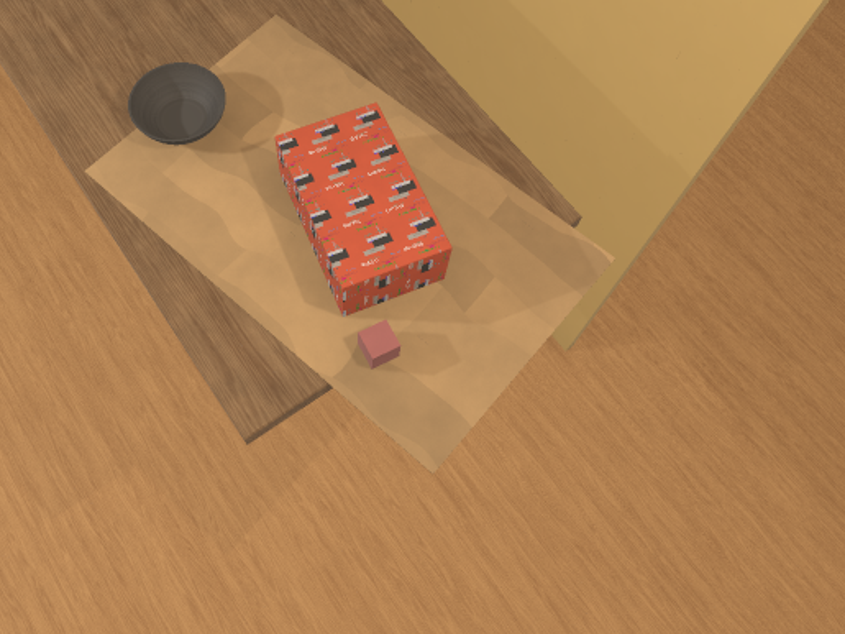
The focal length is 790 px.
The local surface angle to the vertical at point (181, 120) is 90°.
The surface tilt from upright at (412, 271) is 1°.
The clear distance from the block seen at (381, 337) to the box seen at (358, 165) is 3.5 centimetres.
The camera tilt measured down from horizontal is 67°.
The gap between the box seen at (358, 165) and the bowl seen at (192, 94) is 9.6 centimetres.
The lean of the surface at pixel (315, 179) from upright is 90°.
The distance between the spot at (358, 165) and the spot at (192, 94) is 29.2 centimetres.
